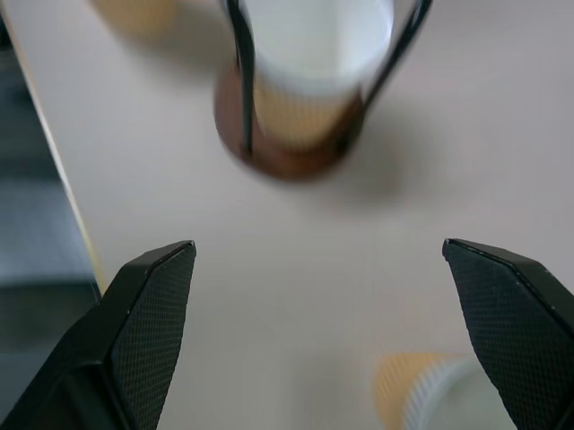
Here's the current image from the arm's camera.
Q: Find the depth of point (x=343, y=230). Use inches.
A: 9
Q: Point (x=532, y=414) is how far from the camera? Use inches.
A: 3
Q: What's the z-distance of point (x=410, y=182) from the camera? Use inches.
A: 10
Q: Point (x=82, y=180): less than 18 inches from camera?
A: yes
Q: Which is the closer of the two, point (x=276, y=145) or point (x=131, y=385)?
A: point (x=131, y=385)
